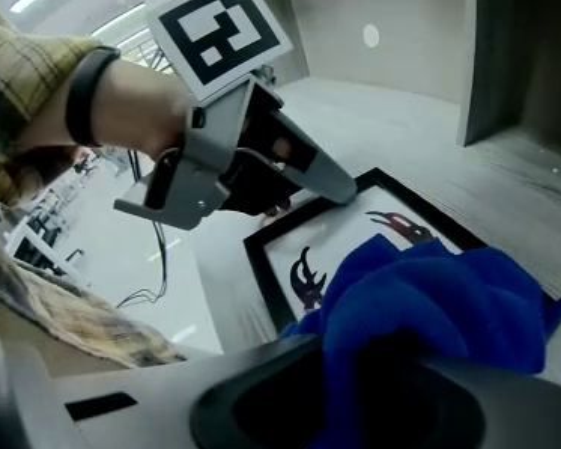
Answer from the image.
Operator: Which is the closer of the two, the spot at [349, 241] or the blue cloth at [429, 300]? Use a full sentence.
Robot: Between the blue cloth at [429, 300] and the spot at [349, 241], the nearer to the camera turns out to be the blue cloth at [429, 300].
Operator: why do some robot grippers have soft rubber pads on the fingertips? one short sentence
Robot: They add grip and help avoid damaging the object being held.
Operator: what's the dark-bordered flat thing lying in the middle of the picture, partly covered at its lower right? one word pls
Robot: Frame
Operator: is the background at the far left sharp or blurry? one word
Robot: Blurry
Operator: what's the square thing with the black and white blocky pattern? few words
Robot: a printed fiducial marker
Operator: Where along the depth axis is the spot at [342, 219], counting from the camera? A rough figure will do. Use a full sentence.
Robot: Along the camera's viewing axis, the spot at [342, 219] is 0.20 m out.
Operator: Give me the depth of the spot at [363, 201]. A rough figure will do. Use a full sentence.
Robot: The spot at [363, 201] has a depth from the camera of 0.20 m.
